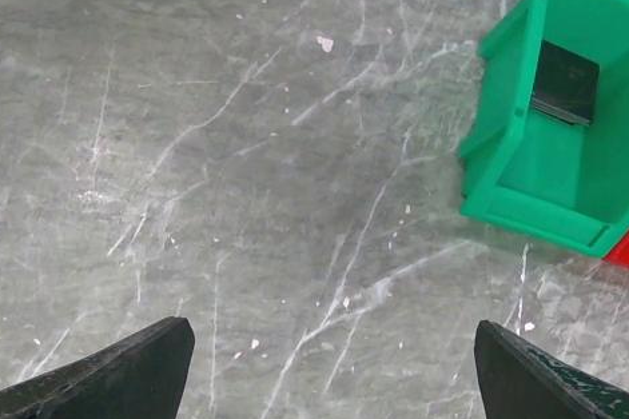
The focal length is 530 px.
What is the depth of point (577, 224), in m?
0.374
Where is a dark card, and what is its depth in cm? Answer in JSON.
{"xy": [564, 88], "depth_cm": 41.9}
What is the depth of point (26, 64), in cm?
32.3
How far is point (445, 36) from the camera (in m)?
0.413
